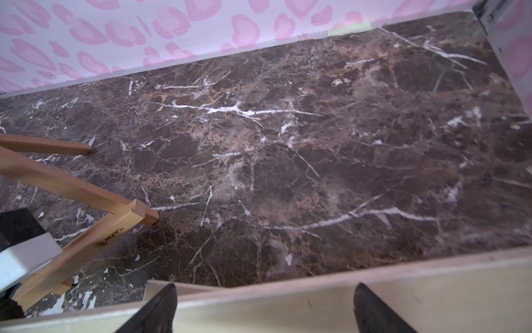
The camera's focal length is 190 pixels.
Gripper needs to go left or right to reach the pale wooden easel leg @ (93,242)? Left
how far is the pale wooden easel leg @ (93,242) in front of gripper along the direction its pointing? 3.8 in
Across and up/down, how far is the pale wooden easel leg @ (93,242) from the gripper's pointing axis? 8.0 in to the left and 3.3 in down
